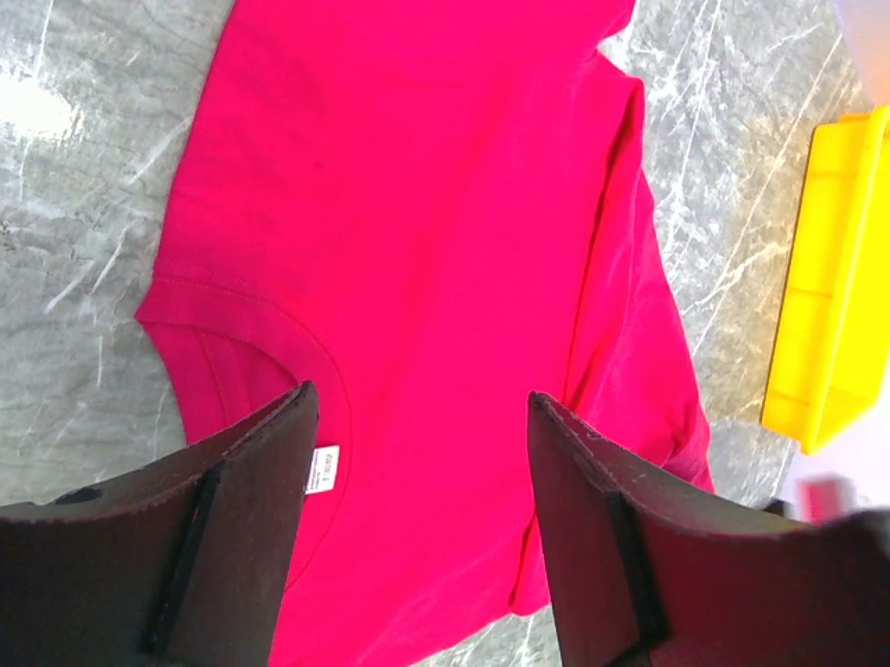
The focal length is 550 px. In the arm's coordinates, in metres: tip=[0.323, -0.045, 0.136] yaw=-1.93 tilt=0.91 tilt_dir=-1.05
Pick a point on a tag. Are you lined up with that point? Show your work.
Tag: at (326, 457)
Where the gripper would land, going straight down: (259, 327)
Gap right in the picture ≈ 0.029 m
Gap up in the picture ≈ -0.071 m
Picture right, in the arm's axes = (cos(yaw), sin(yaw)) = (cos(-1.93), sin(-1.93)) = (-0.352, -0.936)
Picture up, in the arm's axes = (-sin(yaw), cos(yaw)) = (0.936, -0.352)
Move = gap right × picture right + gap up × picture up = 0.029 × (-0.352, -0.936) + (-0.071) × (0.936, -0.352) = (-0.077, -0.002) m
New position = tip + move = (0.323, -0.045) + (-0.077, -0.002) = (0.246, -0.047) m
Length of the move = √((-0.077)² + (-0.002)²) = 0.077 m
Lined up (within 0.02 m)? 0.077 ≥ 0.02, so no
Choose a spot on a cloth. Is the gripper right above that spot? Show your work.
Cloth: at (409, 221)
Where the gripper would land, going straight down: (259, 327)
Gap right in the picture ≈ 0.078 m
Gap up in the picture ≈ 0.045 m
Picture right, in the arm's axes = (cos(yaw), sin(yaw)) = (cos(-1.93), sin(-1.93)) = (-0.352, -0.936)
Picture up, in the arm's axes = (-sin(yaw), cos(yaw)) = (0.936, -0.352)
Move = gap right × picture right + gap up × picture up = 0.078 × (-0.352, -0.936) + 0.045 × (0.936, -0.352) = (0.015, -0.089) m
New position = tip + move = (0.323, -0.045) + (0.015, -0.089) = (0.338, -0.134) m
Length of the move = √(0.015² + (-0.089)²) = 0.090 m
Lined up (within 0.02 m)? 0.090 ≥ 0.02, so no
